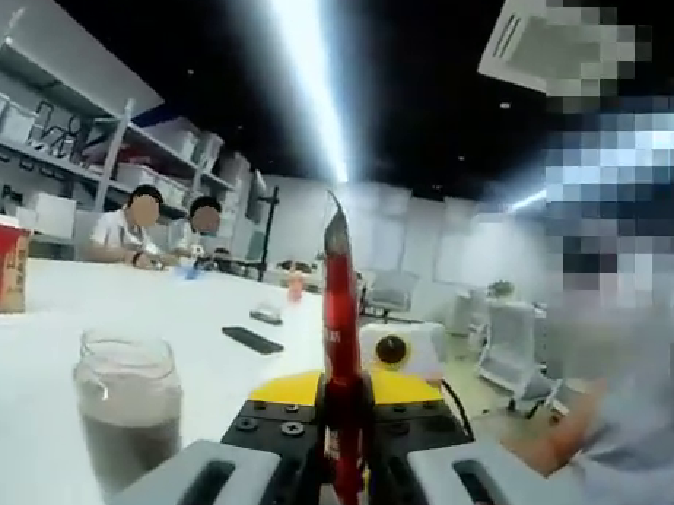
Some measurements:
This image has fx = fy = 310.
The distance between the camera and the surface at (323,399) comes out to 0.09 meters.
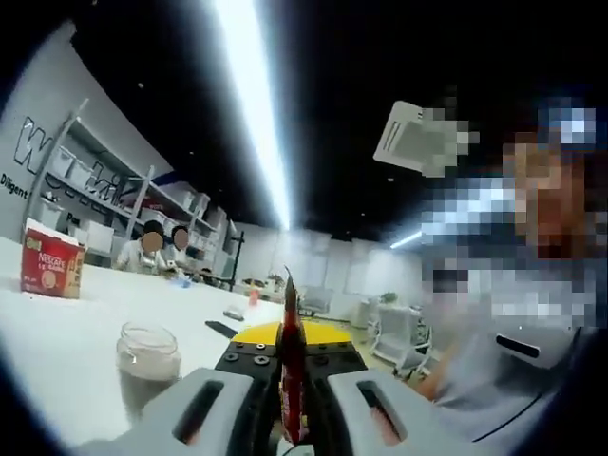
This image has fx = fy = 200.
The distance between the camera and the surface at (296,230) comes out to 5.54 meters.
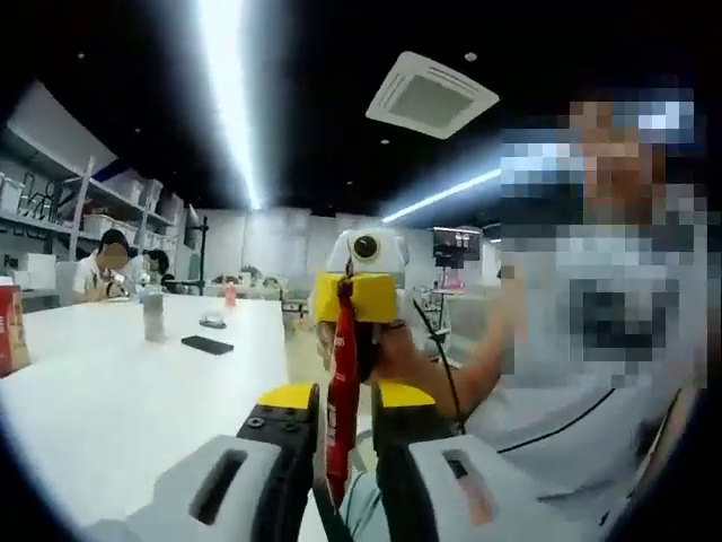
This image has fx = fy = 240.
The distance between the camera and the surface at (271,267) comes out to 4.75 meters.
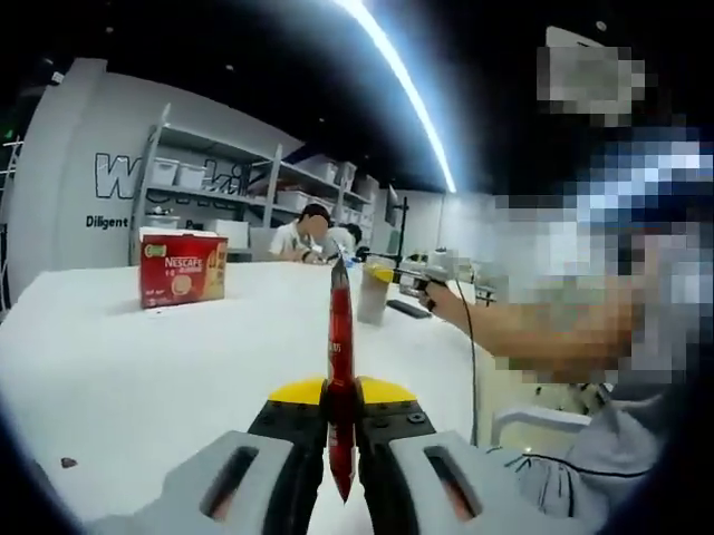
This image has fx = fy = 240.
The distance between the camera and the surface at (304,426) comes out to 0.06 meters.
